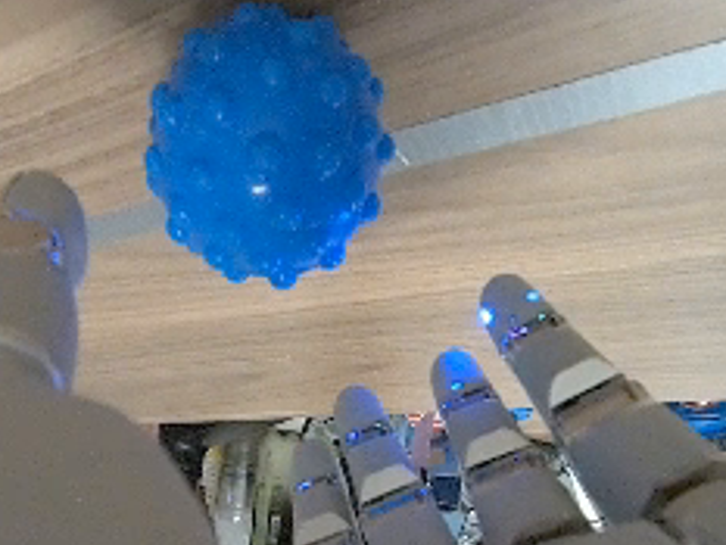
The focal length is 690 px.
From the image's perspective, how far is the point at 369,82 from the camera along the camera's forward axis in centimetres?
18.6

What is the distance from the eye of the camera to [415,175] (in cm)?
26.5

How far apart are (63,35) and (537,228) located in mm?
184

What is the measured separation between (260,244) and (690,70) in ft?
0.42

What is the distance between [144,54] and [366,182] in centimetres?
8.4

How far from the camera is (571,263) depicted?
31.5 centimetres

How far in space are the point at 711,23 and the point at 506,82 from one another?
0.05m

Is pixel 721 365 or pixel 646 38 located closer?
pixel 646 38

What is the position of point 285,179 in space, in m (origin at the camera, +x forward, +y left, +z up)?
(0.170, 0.020, 0.020)

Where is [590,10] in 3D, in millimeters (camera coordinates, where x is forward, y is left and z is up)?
(202, -56, 59)

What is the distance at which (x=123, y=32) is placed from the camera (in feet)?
0.68

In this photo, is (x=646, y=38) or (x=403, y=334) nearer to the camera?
(x=646, y=38)

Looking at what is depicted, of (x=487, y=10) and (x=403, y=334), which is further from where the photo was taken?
(x=403, y=334)

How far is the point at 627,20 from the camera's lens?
8.05 inches

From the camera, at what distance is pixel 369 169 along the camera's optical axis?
0.18 m

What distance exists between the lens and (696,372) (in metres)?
0.42

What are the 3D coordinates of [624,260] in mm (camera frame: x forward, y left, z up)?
(311, -105, 2)

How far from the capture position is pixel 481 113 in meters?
0.23

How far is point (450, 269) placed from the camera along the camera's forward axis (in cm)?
32.5

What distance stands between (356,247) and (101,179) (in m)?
0.11
